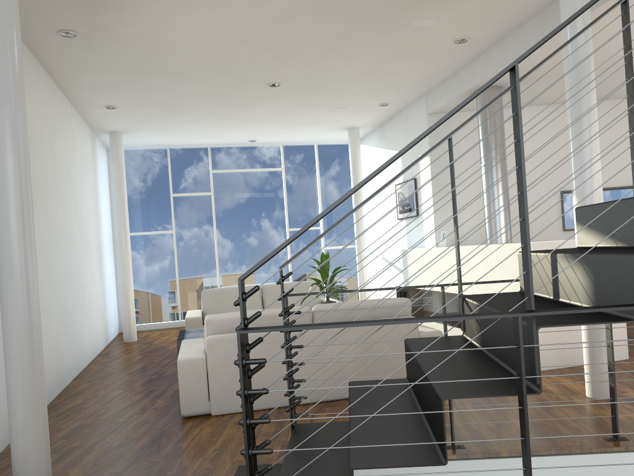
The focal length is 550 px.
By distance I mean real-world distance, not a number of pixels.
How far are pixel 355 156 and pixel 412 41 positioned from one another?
2831mm

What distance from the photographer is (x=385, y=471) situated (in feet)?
7.58

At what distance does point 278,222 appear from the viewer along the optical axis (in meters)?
7.74

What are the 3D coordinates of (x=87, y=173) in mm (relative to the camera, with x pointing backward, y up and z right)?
(-5670, 817, -2370)

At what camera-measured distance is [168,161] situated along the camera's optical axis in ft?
24.2

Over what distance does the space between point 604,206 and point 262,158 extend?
6.08 m

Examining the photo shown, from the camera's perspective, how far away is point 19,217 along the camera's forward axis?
2296mm

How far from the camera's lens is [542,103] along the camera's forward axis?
548 cm

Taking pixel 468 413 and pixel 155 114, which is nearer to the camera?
pixel 468 413

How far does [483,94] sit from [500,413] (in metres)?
2.97

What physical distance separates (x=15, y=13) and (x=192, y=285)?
5342 millimetres

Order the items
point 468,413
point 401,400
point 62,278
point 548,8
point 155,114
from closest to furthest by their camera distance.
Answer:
point 401,400 → point 468,413 → point 548,8 → point 62,278 → point 155,114

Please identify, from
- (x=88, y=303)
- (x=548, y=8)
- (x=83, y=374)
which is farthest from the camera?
(x=88, y=303)

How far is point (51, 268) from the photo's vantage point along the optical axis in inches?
156

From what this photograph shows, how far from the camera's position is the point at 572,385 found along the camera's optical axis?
127 inches

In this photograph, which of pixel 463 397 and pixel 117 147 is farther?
pixel 117 147

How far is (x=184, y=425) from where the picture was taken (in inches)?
117

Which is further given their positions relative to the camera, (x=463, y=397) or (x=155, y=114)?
(x=155, y=114)

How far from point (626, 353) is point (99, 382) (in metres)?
3.82

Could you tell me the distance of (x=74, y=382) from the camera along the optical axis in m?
4.29

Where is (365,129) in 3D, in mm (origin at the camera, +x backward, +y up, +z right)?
(-7080, 1579, 627)

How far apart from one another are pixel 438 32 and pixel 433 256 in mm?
1919

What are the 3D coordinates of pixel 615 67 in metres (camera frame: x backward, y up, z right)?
(-4.42, 1.49, 2.40)
